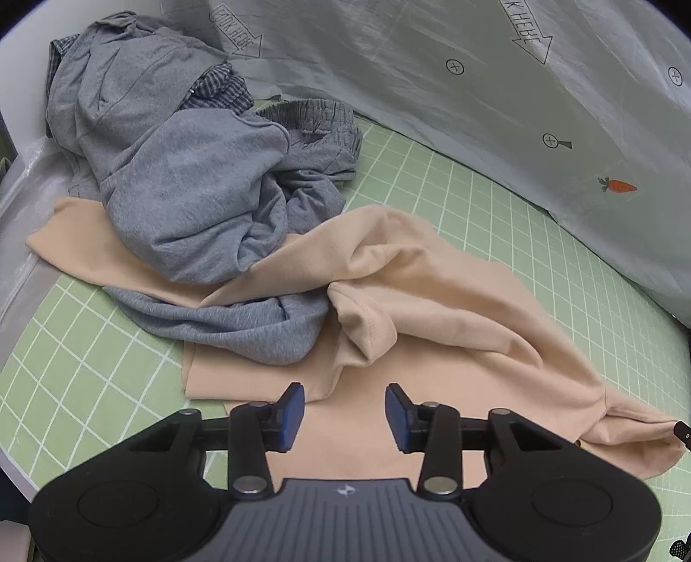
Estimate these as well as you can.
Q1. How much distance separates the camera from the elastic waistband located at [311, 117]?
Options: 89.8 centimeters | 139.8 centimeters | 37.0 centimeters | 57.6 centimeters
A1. 37.0 centimeters

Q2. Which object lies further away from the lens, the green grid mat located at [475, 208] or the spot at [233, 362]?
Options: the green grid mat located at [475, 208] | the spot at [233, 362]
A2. the green grid mat located at [475, 208]

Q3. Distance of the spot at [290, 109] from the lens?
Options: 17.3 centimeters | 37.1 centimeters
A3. 37.1 centimeters

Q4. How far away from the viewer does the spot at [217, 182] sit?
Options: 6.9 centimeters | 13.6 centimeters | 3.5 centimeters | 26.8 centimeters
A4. 26.8 centimeters

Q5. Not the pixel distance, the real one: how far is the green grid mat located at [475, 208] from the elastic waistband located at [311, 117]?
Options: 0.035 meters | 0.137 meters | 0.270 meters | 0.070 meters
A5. 0.270 meters

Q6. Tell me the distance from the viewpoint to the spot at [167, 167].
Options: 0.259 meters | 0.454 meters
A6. 0.259 meters

